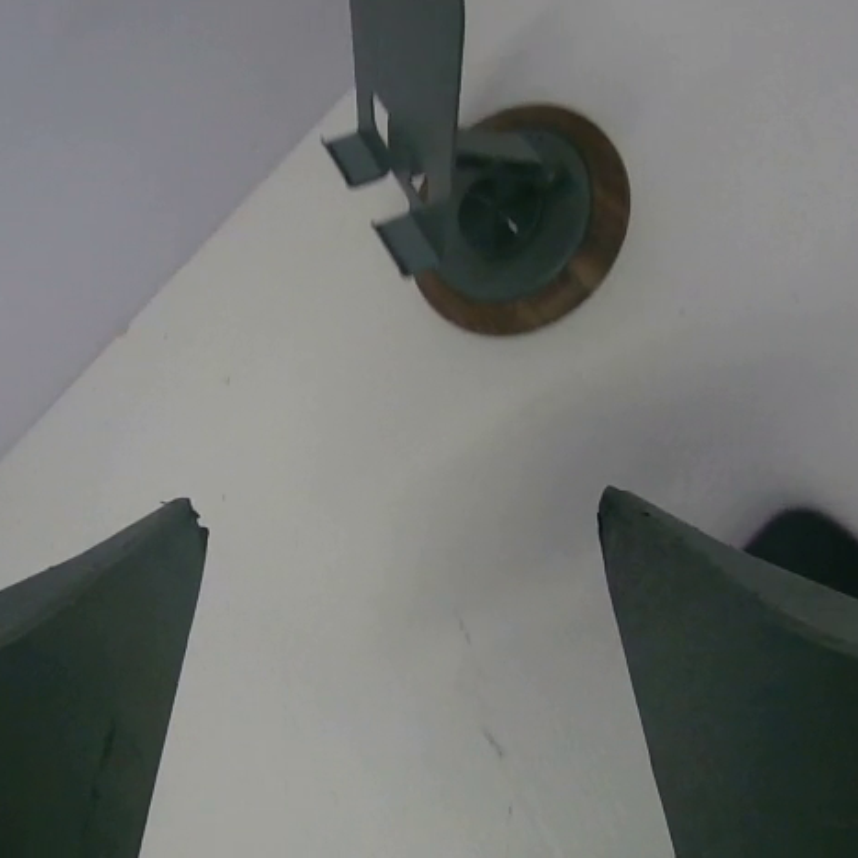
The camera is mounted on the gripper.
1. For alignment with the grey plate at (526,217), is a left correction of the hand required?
No.
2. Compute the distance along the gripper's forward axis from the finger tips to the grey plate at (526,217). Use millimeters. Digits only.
159
